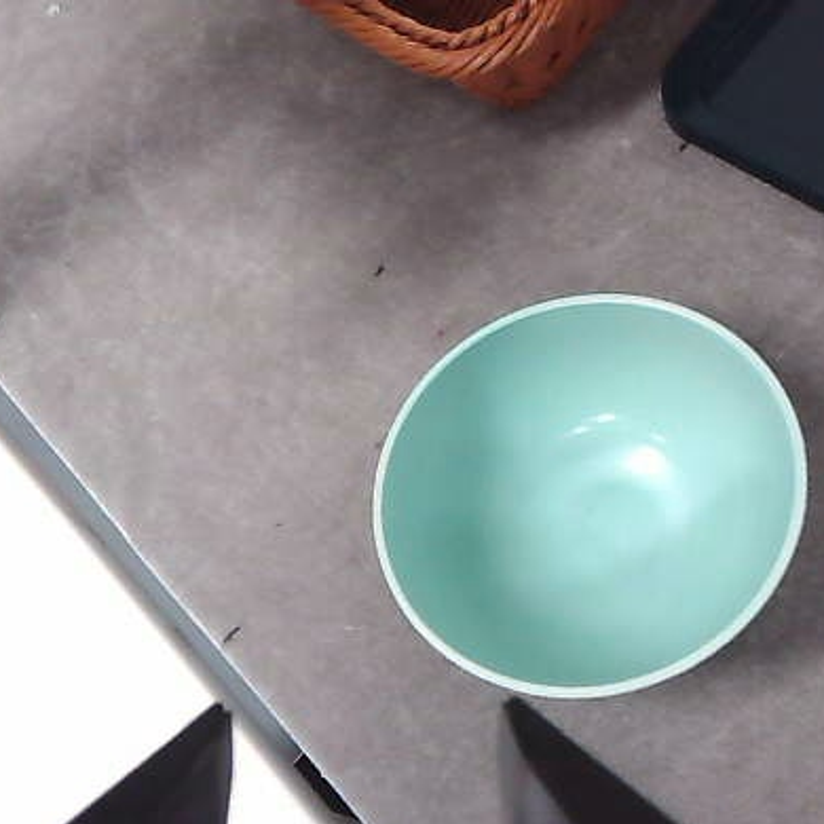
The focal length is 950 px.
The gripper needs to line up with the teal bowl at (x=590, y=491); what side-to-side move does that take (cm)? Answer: right 7.6
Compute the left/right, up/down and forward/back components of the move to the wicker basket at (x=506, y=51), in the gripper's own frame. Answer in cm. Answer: right 4.9, up 9.8, forward 25.3
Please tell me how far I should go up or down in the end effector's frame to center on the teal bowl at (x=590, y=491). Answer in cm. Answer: down 3.9
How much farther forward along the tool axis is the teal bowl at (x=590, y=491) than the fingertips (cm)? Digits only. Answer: 19.3
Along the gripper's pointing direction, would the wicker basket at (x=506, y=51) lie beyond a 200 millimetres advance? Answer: Yes
